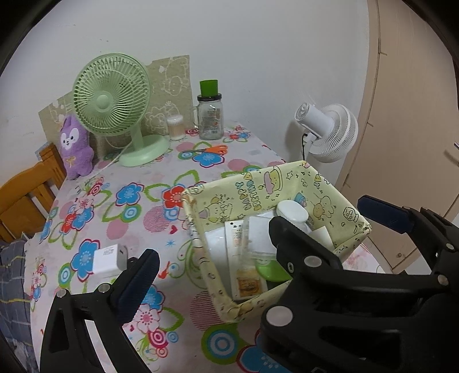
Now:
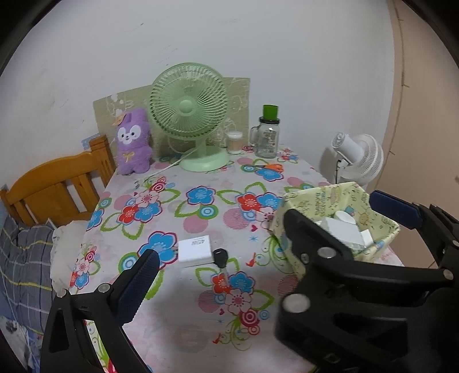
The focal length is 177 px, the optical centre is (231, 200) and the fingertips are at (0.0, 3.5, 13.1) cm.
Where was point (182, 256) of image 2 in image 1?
[95, 268]
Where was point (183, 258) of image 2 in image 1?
[96, 269]
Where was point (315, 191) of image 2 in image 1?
[235, 181]
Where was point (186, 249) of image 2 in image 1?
[100, 259]
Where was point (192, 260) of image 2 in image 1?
[106, 272]
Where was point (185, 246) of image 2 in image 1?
[98, 256]
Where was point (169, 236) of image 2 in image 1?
[94, 244]
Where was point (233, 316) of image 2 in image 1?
[142, 334]
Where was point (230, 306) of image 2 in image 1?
[139, 323]
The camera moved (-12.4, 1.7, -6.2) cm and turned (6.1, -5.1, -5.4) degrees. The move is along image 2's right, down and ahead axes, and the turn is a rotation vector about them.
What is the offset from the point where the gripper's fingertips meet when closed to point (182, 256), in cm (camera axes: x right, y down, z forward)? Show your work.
Match in image 1: (95, 268)
Lens distortion: too large to triangulate
Estimated depth ~ 26.8 cm
Right of the camera ~ -8.0 cm
Down from the camera ~ 9.1 cm
Offset = (right, down, depth) - fingertips = (-8.0, 9.1, 26.8) - (0.0, 3.5, 13.1) = (-8.0, 5.6, 13.7) cm
Between the fingers? no
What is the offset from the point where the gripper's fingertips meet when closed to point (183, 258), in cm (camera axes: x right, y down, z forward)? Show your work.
Match in image 1: (96, 269)
Lens distortion: too large to triangulate
Estimated depth ~ 26.6 cm
Right of the camera ~ -7.8 cm
Down from the camera ~ 9.3 cm
Offset = (right, down, depth) - fingertips = (-7.8, 9.3, 26.6) - (0.0, 3.5, 13.1) = (-7.8, 5.8, 13.5) cm
Between the fingers? no
